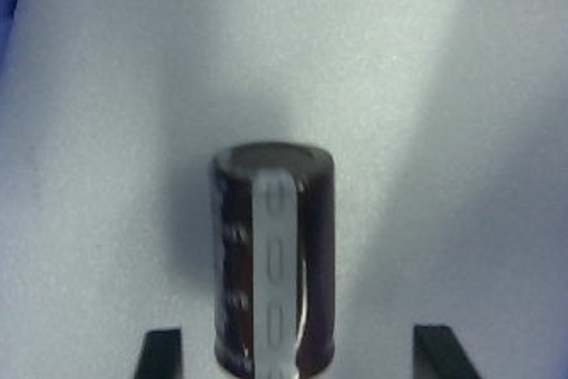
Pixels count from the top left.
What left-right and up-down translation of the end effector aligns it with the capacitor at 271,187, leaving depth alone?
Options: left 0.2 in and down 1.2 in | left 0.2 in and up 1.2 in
left 0.2 in and up 1.2 in
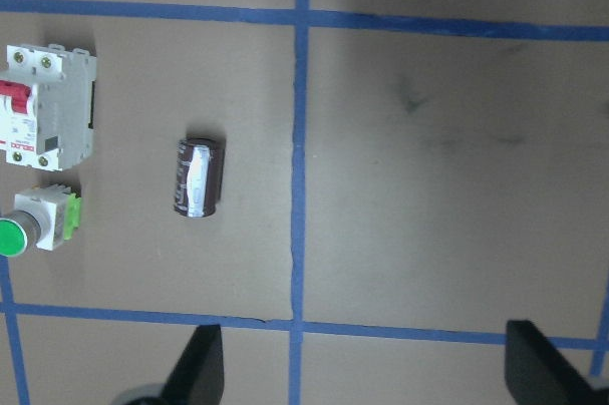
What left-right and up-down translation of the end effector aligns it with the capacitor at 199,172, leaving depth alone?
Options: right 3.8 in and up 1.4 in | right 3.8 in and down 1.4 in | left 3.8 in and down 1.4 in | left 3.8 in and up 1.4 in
left 3.8 in and up 1.4 in
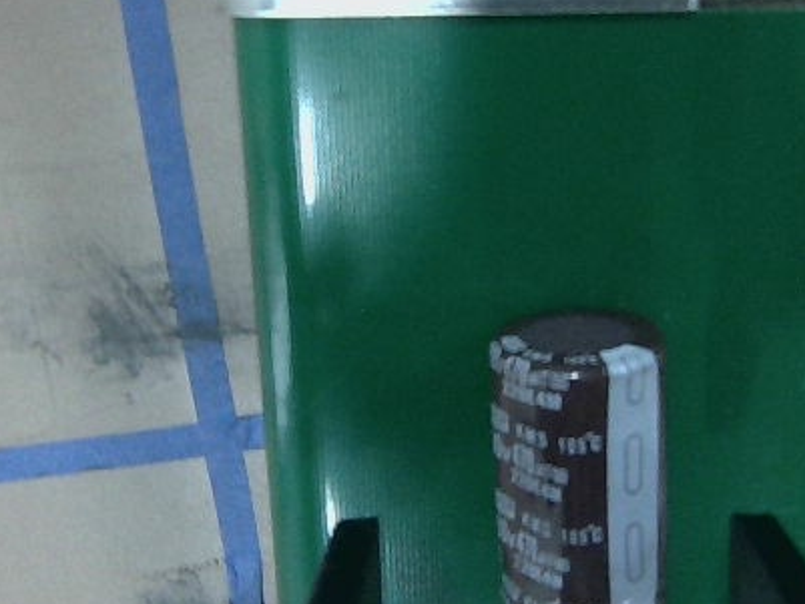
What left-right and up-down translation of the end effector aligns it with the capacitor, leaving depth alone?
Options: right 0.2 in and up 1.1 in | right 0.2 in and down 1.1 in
right 0.2 in and up 1.1 in
